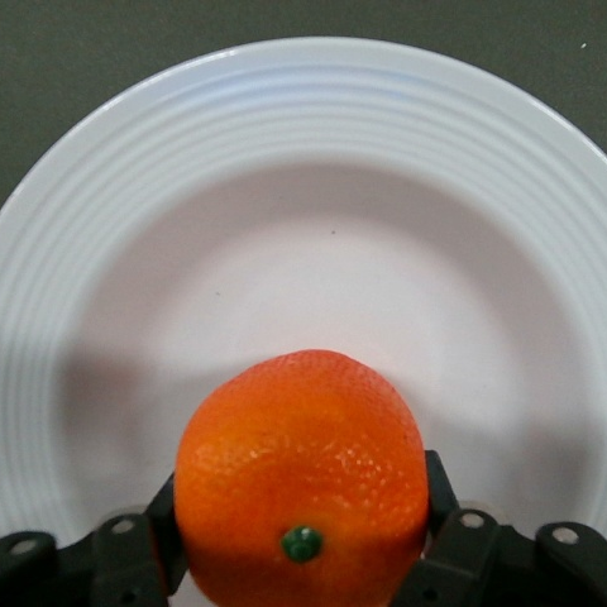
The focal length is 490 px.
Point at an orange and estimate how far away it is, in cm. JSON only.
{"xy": [304, 488], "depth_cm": 10.6}
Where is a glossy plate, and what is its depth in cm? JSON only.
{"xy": [543, 253], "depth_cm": 14.1}
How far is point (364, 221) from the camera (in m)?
0.154
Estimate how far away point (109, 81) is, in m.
0.169
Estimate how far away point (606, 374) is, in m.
0.142
